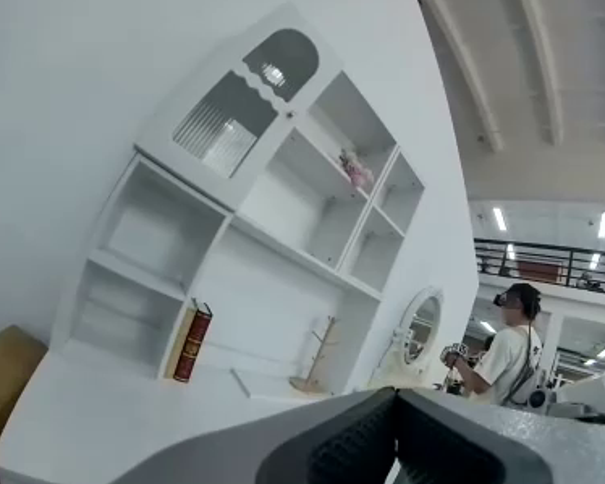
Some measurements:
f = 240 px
The scene depth at pixel column 463, row 303 is 2.02 meters.
The camera sees pixel column 447, row 274 at a depth of 1.78 meters.
Of the pair pixel column 306, row 295 and pixel column 588, row 101, the one farther out is pixel column 588, row 101.
Depth-wise, of pixel column 434, row 298 and pixel column 531, row 68, the nearer is pixel column 434, row 298.
